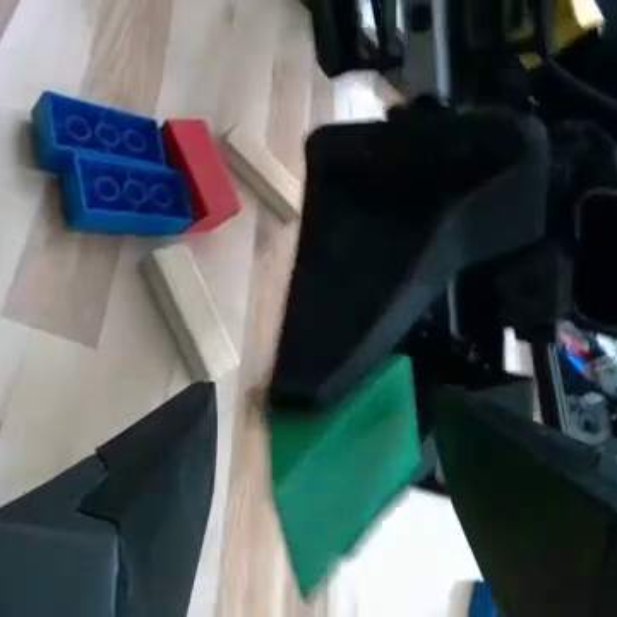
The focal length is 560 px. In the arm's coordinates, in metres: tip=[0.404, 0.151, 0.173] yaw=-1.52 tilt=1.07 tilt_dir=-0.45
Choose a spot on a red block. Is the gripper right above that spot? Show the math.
Red block: pixel (194, 156)
Going straight down, the gripper lands at: (338, 406)
Offset right in the image ≈ 0.038 m, ignoring height (the point only appears left of the landing spot because of the viewpoint)
Offset up in the image ≈ 0.194 m
Image right, in the arm's axes = (cos(yaw), sin(yaw)) = (cos(-1.52), sin(-1.52)) = (0.051, -0.999)
Image up, in the arm's axes = (-sin(yaw), cos(yaw)) = (0.999, 0.051)
Move = offset right × image right + offset up × image up = 0.038 × (0.051, -0.999) + 0.194 × (0.999, 0.051) = (0.196, -0.028) m
New position = tip + move = (0.404, 0.151) + (0.196, -0.028) = (0.600, 0.123) m
Distance to move = √(0.196² + (-0.028)²) = 0.198 m
Lined up (within 0.02 m)? 0.198 ≥ 0.02, so no
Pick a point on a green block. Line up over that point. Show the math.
Green block: pixel (347, 448)
Going straight down, the gripper lands at: (338, 406)
Offset right in the image ≈ 0.000 m
Offset up in the image ≈ -0.009 m
Image right, in the arm's axes = (cos(yaw), sin(yaw)) = (cos(-1.52), sin(-1.52)) = (0.051, -0.999)
Image up, in the arm's axes = (-sin(yaw), cos(yaw)) = (0.999, 0.051)
Move = offset right × image right + offset up × image up = 0.000 × (0.051, -0.999) + (-0.009) × (0.999, 0.051) = (-0.009, 0.000) m
New position = tip + move = (0.404, 0.151) + (-0.009, 0.000) = (0.395, 0.151) m
Distance to move = √((-0.009)² + 0.000²) = 0.009 m
Lined up to begin with (within 0.02 m)? 0.009 < 0.02, so yes
